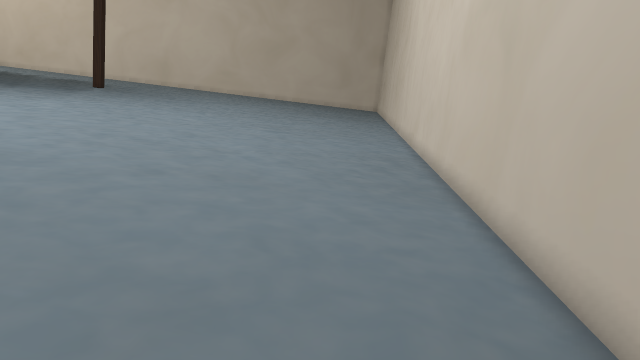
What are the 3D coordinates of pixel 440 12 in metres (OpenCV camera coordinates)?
(0.349, -0.485, 1.272)

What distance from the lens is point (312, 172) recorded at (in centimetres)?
85.7

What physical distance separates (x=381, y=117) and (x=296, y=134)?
71.51 inches

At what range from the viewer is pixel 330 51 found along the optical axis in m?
3.965

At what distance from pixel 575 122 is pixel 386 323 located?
0.269 metres

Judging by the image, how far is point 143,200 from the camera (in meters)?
0.550

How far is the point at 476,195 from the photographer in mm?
699

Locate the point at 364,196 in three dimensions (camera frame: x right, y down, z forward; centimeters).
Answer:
(7.2, 2.7, 71.2)

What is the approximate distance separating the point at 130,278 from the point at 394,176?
2.150ft

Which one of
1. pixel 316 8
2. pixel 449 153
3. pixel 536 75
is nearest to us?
pixel 536 75

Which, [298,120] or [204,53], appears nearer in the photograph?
[298,120]

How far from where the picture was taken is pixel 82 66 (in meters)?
4.177

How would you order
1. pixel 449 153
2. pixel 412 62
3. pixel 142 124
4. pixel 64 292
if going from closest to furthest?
pixel 64 292
pixel 449 153
pixel 142 124
pixel 412 62

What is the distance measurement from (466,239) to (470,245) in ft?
0.073

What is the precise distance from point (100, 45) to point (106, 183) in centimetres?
235.4

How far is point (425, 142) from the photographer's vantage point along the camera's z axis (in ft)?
4.050

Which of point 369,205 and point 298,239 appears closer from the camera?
point 298,239

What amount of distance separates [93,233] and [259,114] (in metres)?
1.733

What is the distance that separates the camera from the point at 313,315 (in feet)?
1.062

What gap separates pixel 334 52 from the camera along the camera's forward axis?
156.07 inches

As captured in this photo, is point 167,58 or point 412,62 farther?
point 167,58

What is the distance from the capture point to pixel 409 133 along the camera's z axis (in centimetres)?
159.7

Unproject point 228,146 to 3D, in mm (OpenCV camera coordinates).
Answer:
(-219, -80, 1049)
